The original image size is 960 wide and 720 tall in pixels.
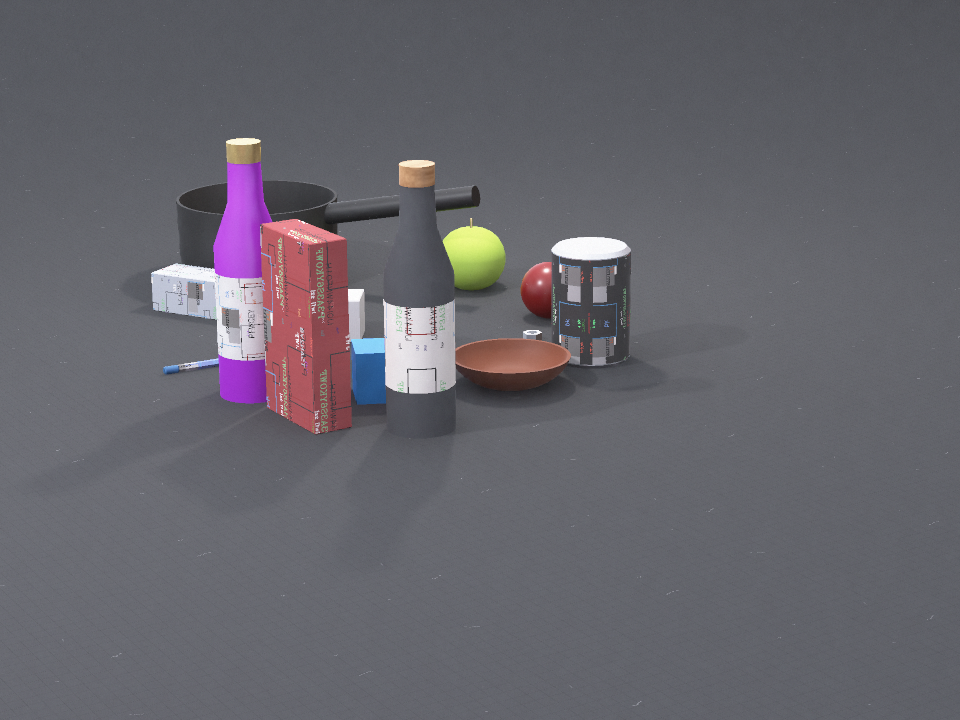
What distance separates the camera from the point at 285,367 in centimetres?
192.3

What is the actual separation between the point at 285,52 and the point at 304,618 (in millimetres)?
2469

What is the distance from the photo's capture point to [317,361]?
1.879m

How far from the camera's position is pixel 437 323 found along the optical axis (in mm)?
1860

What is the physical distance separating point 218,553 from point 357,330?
550 millimetres

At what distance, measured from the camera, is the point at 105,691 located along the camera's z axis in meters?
1.415

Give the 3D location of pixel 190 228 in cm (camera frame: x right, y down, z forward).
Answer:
(-30.0, -13.6, 230.3)

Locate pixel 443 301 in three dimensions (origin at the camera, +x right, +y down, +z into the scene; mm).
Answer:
(-31, -49, 1859)

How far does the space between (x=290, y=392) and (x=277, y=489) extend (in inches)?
6.75

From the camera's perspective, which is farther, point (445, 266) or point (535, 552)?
point (445, 266)

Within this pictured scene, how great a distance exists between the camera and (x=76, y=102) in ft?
11.245

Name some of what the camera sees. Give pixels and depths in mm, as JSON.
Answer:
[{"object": "can", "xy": [591, 300], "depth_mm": 2049}, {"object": "bowl", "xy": [511, 363], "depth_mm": 2065}]

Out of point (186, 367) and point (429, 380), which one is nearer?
point (429, 380)

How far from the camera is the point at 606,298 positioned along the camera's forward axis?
80.74 inches

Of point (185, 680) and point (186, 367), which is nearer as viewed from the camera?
point (185, 680)

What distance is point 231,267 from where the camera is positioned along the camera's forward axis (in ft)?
6.390

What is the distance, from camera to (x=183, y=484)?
178.2 cm

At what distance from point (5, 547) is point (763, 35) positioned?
2615mm
